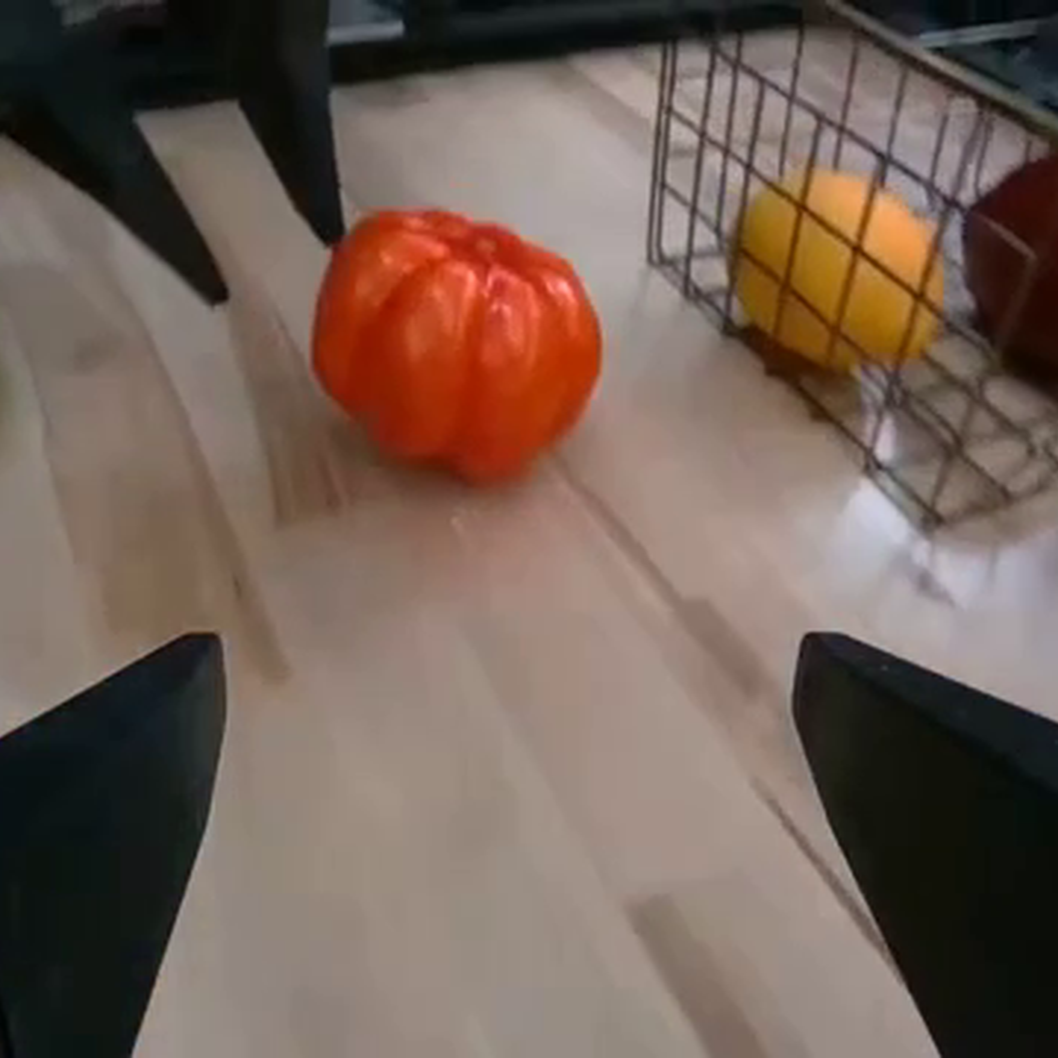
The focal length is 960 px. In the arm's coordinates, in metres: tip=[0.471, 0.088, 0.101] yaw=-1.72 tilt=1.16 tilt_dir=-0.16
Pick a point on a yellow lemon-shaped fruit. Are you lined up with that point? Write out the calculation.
Yellow lemon-shaped fruit: pixel (883, 321)
Spot straight below the gripper: (491, 1015)
Error right in the picture ≈ 0.125 m
Error up in the picture ≈ 0.191 m
Picture right, in the arm's axes = (cos(yaw), sin(yaw)) = (cos(-1.72), sin(-1.72)) = (-0.149, -0.989)
Picture up, in the arm's axes = (-sin(yaw), cos(yaw)) = (0.989, -0.149)
Move = error right × picture right + error up × picture up = 0.125 × (-0.149, -0.989) + 0.191 × (0.989, -0.149) = (0.170, -0.152) m
Goal = tip + move = (0.471, 0.088) + (0.170, -0.152) = (0.641, -0.064) m
Length of the move = √(0.170² + (-0.152)²) = 0.228 m
Lined up (within 0.02 m)? 0.228 ≥ 0.02, so no
